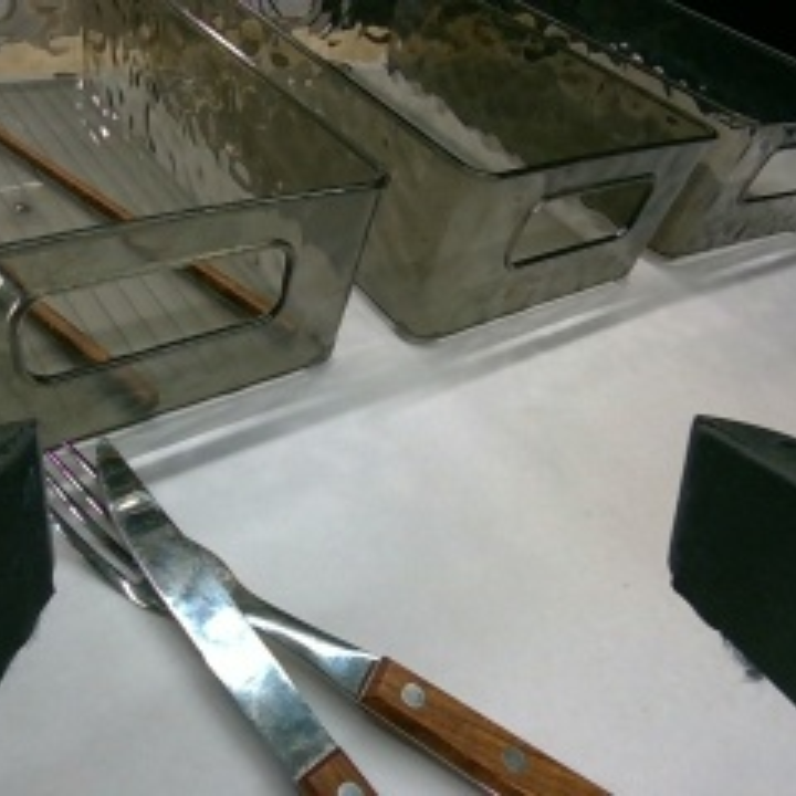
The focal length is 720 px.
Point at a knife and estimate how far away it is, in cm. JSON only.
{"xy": [180, 565], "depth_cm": 19.2}
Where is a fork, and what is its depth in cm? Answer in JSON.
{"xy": [419, 711], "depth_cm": 17.1}
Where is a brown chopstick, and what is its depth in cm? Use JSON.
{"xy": [67, 333], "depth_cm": 24.6}
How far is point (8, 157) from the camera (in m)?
0.334
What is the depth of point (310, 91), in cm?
29.3
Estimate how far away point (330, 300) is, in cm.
24.6
